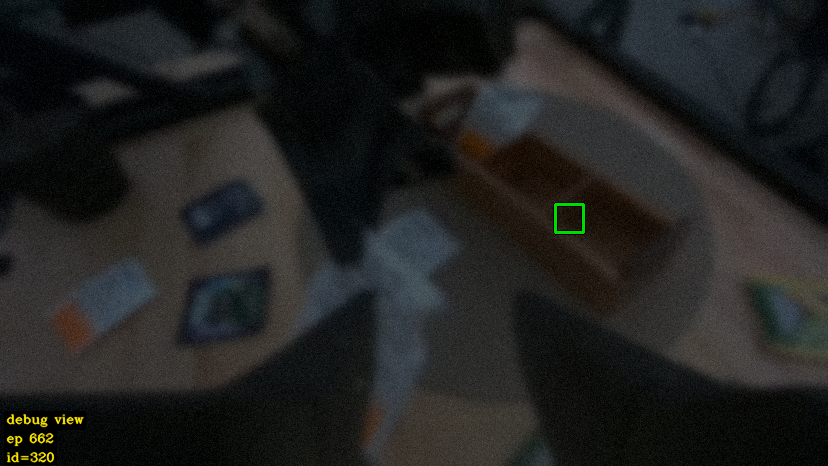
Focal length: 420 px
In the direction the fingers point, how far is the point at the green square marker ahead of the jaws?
0.25 meters
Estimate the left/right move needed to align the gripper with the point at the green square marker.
right: 0.13 meters
